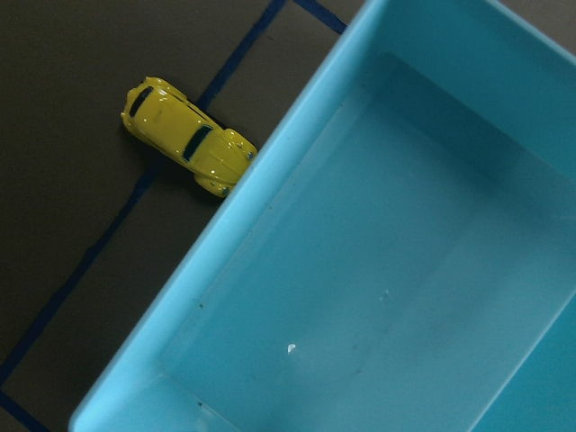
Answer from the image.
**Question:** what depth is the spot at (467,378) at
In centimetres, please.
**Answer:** About 31.3 centimeters.

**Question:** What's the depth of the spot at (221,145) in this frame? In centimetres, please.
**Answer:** About 30.1 centimeters.

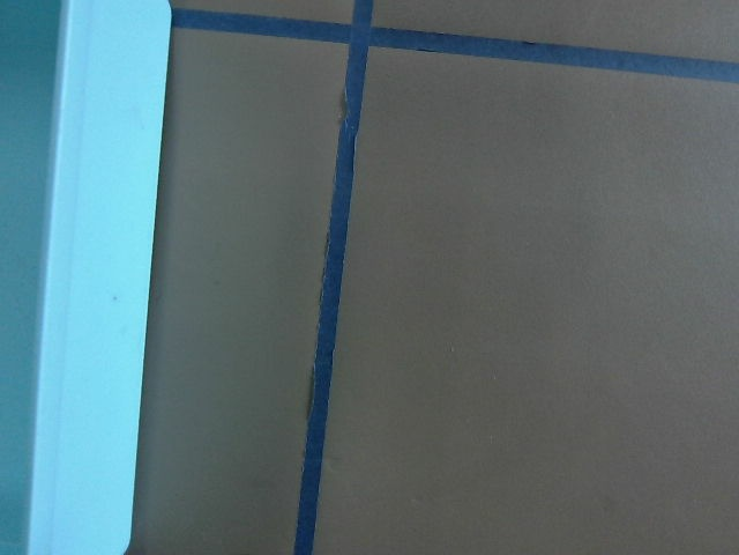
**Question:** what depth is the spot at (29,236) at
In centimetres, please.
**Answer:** About 29.1 centimeters.

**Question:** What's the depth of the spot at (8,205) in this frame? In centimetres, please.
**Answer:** About 29.1 centimeters.

